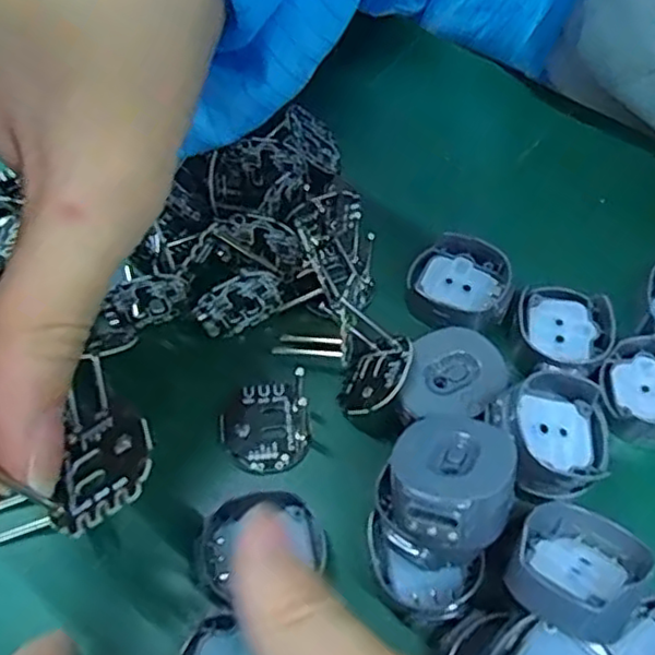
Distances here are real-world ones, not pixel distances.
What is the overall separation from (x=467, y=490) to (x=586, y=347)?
0.232 feet

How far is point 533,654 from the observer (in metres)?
0.133

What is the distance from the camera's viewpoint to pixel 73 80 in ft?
0.365

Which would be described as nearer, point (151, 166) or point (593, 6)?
point (151, 166)

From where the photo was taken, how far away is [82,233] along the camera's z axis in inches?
4.59

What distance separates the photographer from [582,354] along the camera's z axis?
18.0 centimetres

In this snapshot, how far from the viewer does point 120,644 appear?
0.159 m

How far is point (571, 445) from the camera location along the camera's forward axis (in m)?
0.157

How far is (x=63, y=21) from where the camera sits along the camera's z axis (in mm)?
108

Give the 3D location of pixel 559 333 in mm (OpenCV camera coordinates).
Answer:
(63, 2, 184)

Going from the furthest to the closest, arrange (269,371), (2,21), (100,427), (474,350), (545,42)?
(545,42)
(269,371)
(474,350)
(100,427)
(2,21)

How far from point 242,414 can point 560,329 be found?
3.48 inches

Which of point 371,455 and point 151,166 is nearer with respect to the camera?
point 151,166

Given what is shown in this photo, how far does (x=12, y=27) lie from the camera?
0.334 feet

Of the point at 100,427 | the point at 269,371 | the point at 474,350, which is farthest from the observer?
the point at 269,371

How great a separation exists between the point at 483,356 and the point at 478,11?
0.135m

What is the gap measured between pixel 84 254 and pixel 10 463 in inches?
1.45

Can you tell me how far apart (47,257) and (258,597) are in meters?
0.069

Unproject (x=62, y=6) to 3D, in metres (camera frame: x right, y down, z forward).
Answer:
(-0.042, -0.051, 0.108)

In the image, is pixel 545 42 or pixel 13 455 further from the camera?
pixel 545 42

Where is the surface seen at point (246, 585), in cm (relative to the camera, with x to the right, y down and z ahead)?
(-1.5, 4.6, 12.2)

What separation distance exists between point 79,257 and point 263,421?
76mm

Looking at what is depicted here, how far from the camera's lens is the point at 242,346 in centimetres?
19.6
